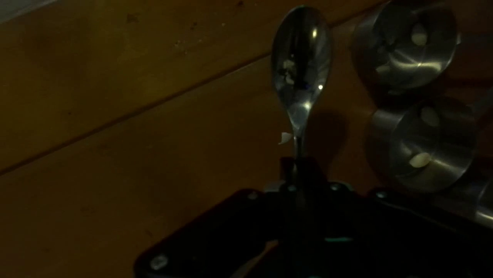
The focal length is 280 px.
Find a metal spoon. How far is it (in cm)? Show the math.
Location: (302, 45)
Endpoints: (272, 78), (324, 85)
Span in pixels = √((324 - 272)² + (85 - 78)²) = 52 px
True span ≈ 2.9 cm
Depth = focal length × true span / span in pixels = 280 × 2.9 / 52 = 15.6 cm
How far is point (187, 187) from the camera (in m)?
0.21
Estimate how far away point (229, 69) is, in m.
0.20
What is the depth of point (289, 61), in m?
0.16
